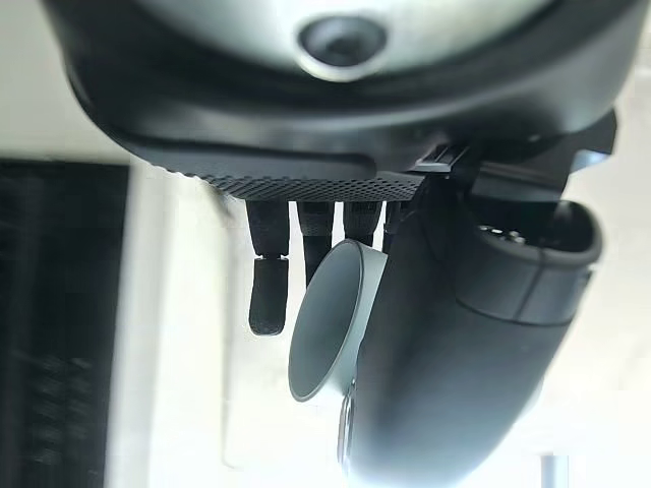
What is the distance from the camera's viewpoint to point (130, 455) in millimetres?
305

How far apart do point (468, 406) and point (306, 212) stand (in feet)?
0.376

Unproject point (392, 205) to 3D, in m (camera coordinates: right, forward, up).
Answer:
(0.026, 0.150, 0.025)

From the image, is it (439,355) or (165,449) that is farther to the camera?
(165,449)

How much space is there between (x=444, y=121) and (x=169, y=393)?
0.359m

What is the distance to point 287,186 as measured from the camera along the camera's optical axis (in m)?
0.115

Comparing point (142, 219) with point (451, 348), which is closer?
point (451, 348)

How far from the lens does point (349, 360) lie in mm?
109

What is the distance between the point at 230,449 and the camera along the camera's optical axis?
2.452 feet

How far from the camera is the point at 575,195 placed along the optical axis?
3.505 feet

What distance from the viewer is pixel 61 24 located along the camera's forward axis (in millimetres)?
40

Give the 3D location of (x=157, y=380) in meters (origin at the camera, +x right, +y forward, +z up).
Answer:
(-0.180, 0.306, -0.123)

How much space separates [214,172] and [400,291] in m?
0.047

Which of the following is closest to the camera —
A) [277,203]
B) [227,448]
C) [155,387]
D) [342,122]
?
[342,122]

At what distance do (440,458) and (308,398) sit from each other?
0.054 m

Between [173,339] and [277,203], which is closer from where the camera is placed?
[277,203]

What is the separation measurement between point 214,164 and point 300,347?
0.117m

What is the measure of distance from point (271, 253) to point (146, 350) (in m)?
0.236

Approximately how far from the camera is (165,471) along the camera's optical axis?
318 mm

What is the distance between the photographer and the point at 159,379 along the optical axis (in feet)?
1.005

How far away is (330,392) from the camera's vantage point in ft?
0.359

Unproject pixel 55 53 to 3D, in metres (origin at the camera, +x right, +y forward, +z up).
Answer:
(-0.330, 0.349, 0.239)

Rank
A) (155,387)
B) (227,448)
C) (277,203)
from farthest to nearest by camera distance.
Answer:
(227,448)
(155,387)
(277,203)
